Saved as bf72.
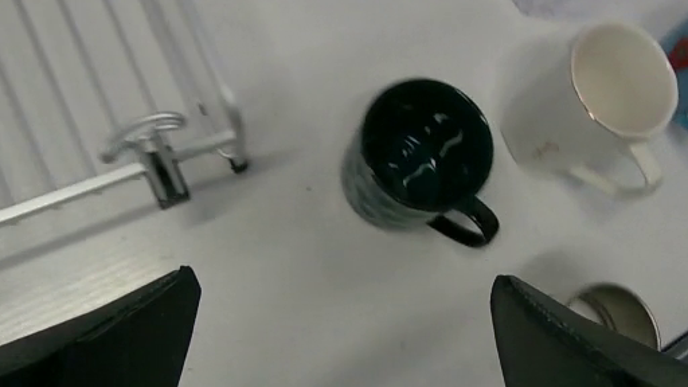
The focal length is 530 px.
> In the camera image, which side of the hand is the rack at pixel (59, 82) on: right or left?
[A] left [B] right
A
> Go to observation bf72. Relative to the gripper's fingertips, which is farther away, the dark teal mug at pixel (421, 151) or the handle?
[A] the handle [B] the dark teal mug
B
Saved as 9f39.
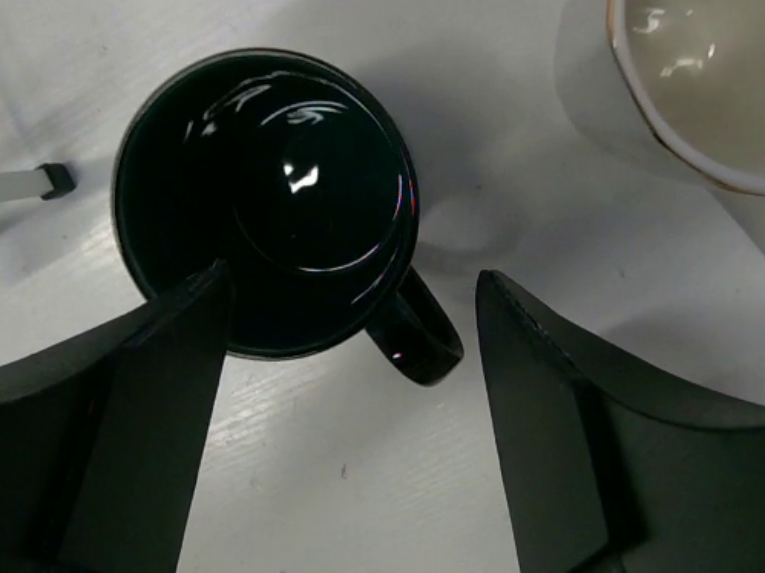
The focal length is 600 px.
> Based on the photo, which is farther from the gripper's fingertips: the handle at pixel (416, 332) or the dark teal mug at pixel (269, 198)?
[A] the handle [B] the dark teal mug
B
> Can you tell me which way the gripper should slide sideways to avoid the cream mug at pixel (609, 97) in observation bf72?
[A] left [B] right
A
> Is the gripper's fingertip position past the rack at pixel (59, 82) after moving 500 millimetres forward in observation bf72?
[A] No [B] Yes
B
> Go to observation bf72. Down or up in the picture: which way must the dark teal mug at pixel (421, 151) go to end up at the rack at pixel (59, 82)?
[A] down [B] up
B
